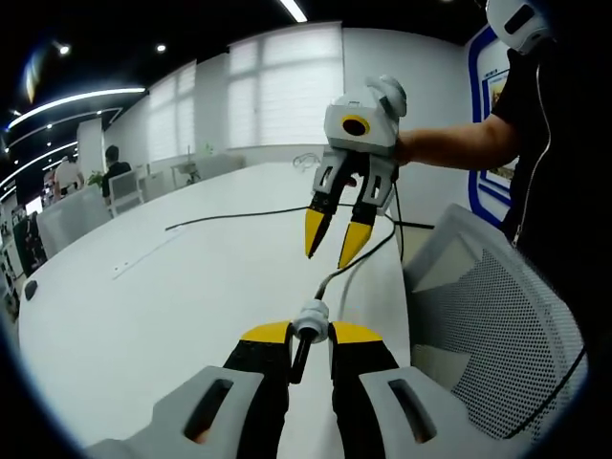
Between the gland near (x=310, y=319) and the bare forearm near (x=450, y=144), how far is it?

322 mm

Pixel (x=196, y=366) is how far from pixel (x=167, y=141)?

4197 mm

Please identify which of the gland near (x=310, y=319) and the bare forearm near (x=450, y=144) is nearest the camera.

The gland

